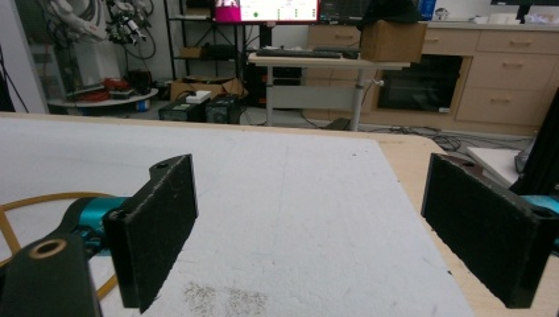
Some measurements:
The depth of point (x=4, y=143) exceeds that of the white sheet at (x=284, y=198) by 10.1 centimetres.
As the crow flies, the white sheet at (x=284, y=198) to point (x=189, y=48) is 312.1 centimetres.
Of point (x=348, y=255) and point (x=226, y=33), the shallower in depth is point (x=348, y=255).
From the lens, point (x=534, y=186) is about 97.2 centimetres away.
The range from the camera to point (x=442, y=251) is 21.5 centimetres.
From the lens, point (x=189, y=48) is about 299.5 centimetres away.
